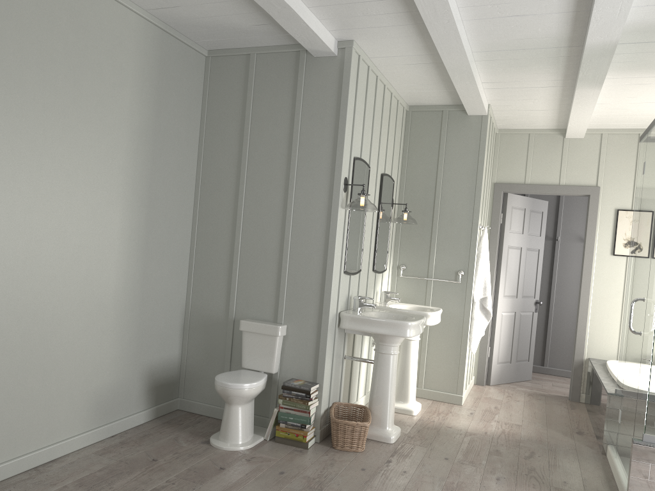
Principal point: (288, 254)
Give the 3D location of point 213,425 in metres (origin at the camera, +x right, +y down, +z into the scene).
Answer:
(-0.54, 1.24, 4.09)

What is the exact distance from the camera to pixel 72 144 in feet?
10.5

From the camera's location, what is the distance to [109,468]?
3.22m

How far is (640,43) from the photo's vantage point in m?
3.49

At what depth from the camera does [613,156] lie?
567cm

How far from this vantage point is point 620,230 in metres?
5.62

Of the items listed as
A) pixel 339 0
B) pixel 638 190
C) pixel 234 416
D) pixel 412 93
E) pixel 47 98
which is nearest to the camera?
pixel 47 98

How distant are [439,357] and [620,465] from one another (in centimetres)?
183

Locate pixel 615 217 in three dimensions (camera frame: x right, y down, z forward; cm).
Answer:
(327, -37, 565)

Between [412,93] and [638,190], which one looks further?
[412,93]

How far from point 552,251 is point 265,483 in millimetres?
5345

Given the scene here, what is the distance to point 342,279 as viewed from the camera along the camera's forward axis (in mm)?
4075

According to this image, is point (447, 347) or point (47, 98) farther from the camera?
point (447, 347)

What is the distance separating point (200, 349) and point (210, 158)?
1464mm

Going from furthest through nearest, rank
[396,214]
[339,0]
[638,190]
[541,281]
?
[541,281], [396,214], [638,190], [339,0]

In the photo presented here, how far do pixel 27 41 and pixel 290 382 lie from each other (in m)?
2.56

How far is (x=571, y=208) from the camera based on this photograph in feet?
22.9

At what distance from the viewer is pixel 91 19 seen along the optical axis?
10.7ft

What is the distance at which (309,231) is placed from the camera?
398 centimetres

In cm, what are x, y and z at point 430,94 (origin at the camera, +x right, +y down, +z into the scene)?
(126, -142, 500)

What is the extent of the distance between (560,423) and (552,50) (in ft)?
10.2

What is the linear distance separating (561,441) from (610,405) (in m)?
0.49

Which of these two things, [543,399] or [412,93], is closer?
[412,93]
